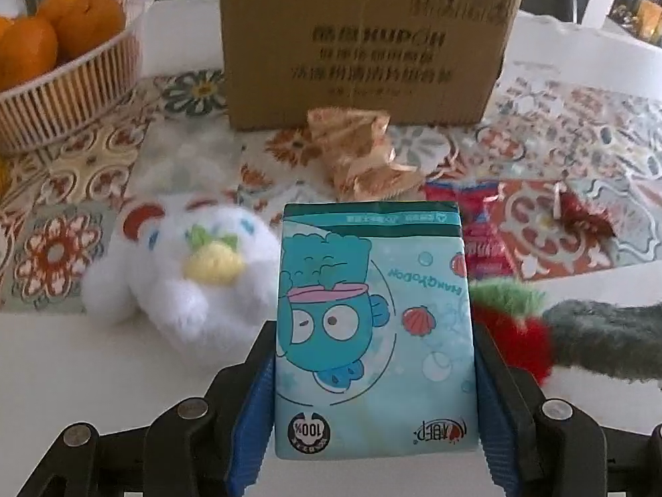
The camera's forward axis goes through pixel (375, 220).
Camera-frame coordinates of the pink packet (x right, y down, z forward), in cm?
[6.7, 0.0, 25.4]
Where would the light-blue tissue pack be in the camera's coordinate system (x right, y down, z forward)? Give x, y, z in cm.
[0.0, 2.5, 10.0]
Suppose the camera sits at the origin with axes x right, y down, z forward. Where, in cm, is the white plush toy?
[-7.9, 2.3, 16.0]
